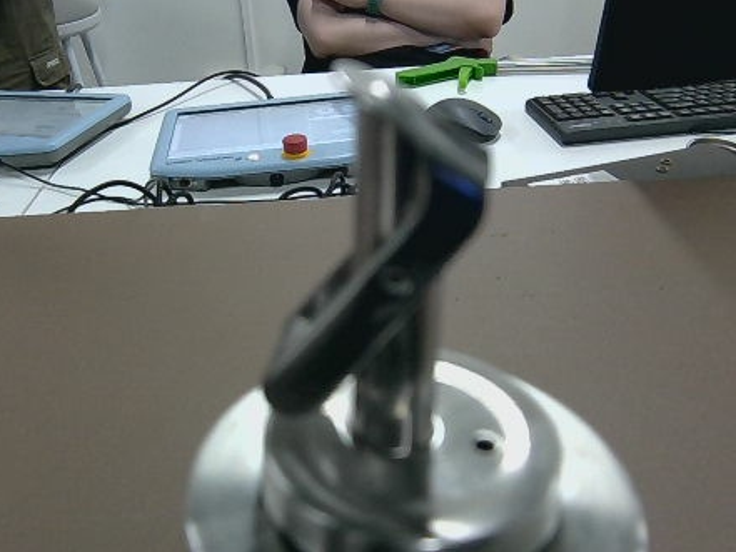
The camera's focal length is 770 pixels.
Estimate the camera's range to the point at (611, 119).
The estimated depth of the point at (611, 119) from the camera is 981mm.

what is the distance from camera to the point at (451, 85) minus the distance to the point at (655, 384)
The difference in camera distance, the point at (451, 85) minus the point at (655, 384), is 746mm.

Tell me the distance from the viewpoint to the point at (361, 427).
Looking through the camera, the point at (361, 427) is about 181mm away.

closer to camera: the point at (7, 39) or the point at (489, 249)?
Of the point at (7, 39) and the point at (489, 249), the one in front from the camera's view is the point at (489, 249).

